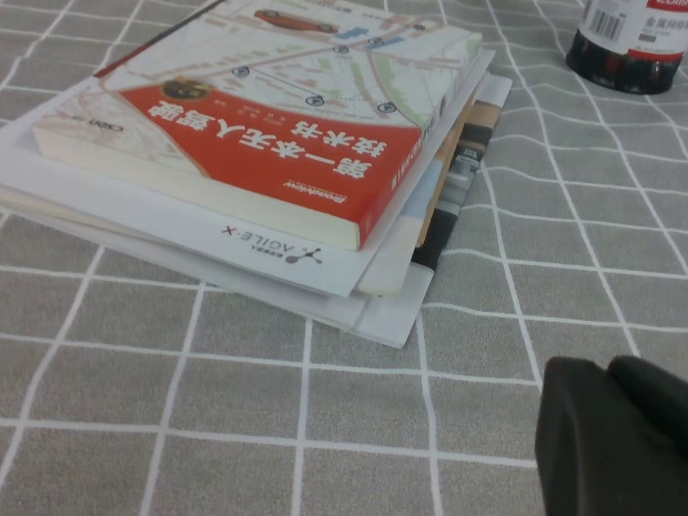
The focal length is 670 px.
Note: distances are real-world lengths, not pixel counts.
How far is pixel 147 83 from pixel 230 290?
0.139 m

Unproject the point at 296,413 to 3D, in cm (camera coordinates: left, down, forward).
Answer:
(1.8, 5.9, 25.3)

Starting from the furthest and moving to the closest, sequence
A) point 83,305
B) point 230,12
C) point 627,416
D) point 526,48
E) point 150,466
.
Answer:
point 526,48 → point 230,12 → point 83,305 → point 150,466 → point 627,416

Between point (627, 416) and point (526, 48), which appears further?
point (526, 48)

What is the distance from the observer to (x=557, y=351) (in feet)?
0.963

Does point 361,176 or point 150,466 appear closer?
point 150,466

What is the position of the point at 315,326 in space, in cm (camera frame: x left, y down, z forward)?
(1.2, 3.0, 28.8)

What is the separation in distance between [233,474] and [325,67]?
0.836 feet

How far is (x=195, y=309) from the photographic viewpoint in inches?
11.33

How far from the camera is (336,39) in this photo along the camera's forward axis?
1.416 ft

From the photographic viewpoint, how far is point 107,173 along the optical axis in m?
0.323

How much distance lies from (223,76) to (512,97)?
20.6 centimetres

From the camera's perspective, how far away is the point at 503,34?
554 mm

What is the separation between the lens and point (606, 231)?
0.365m

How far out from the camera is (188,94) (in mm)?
360

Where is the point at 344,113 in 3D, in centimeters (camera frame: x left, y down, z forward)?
(0.0, -7.8, 36.2)

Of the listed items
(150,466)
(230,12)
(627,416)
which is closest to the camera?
(627,416)

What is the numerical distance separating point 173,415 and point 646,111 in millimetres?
394

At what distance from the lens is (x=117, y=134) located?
325 millimetres

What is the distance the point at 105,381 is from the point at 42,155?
0.136 m

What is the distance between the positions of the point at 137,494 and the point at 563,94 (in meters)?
0.396

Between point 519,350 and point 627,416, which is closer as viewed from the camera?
point 627,416

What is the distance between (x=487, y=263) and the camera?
33.3 centimetres
